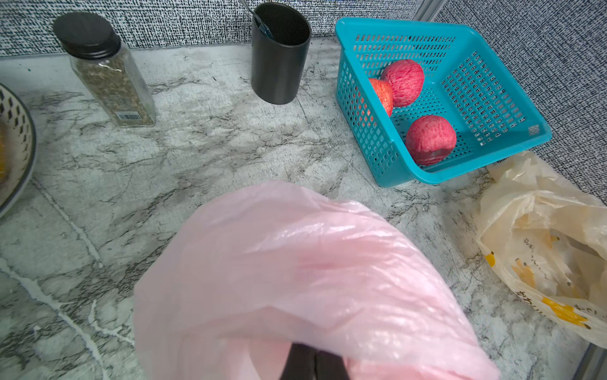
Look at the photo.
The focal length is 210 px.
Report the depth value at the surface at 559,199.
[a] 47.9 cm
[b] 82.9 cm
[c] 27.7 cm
[c]
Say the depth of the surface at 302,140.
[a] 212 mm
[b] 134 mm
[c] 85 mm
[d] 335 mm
[d]
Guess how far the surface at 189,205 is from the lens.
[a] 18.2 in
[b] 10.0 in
[b]
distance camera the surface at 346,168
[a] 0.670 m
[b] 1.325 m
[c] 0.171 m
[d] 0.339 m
[d]
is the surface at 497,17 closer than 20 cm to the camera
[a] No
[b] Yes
[a]
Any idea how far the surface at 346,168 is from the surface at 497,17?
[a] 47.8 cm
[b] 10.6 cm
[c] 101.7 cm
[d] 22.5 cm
[a]
